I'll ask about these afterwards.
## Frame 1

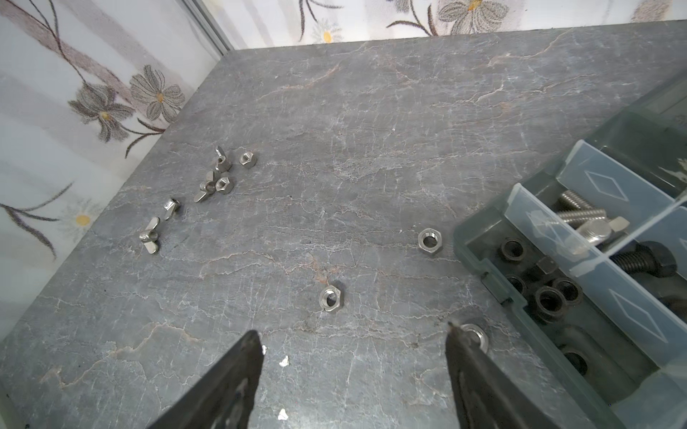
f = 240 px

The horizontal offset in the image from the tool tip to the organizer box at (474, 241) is 12.6 centimeters to the right.
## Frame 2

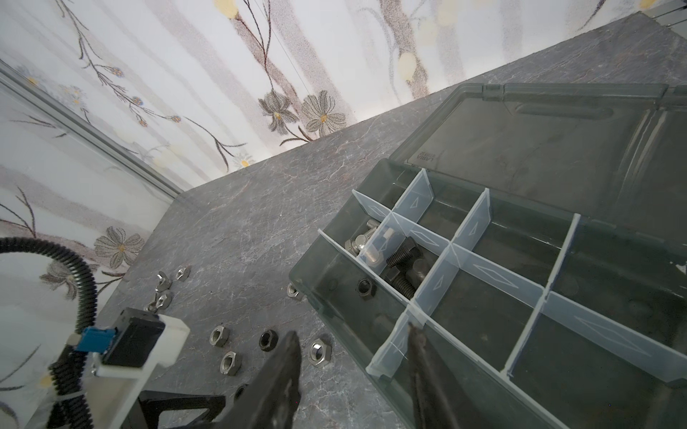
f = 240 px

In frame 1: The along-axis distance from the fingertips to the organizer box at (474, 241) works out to 14.1 centimeters.
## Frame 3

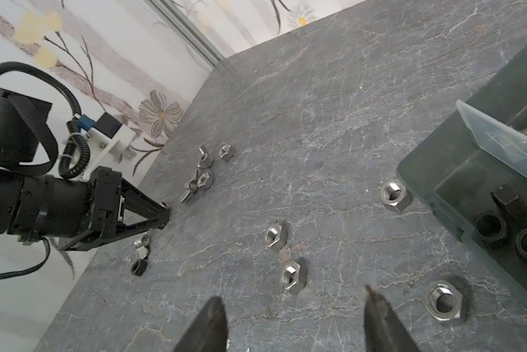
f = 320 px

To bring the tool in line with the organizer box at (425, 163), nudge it right.
